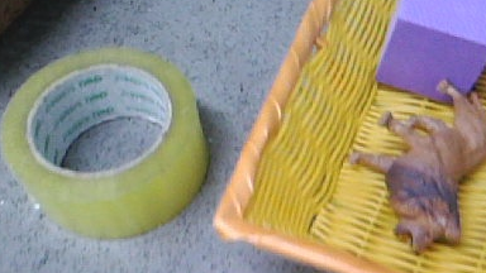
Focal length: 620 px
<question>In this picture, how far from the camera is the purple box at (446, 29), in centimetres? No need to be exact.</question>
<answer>About 36 centimetres.</answer>
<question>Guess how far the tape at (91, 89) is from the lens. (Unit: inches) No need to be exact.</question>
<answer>That's 15 inches.</answer>
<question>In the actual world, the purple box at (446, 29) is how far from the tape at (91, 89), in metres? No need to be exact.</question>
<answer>Approximately 0.22 metres.</answer>
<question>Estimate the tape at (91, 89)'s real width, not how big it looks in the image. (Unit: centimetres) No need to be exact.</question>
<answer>11 centimetres wide.</answer>
